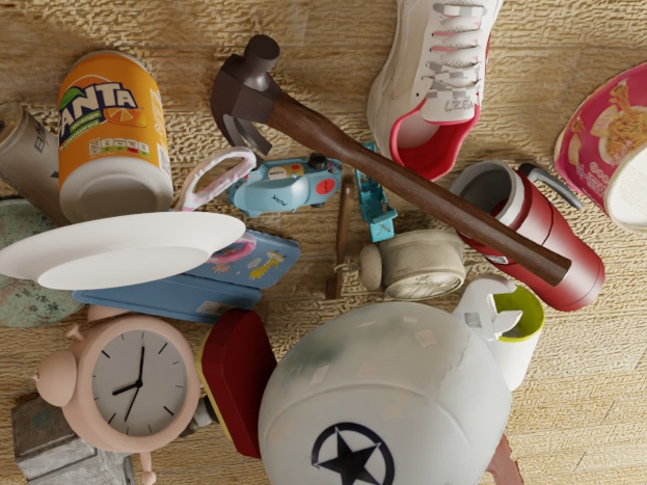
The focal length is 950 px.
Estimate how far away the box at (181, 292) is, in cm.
88.8
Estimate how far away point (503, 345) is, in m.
1.021
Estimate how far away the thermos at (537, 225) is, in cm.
94.8
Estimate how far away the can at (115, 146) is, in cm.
71.6
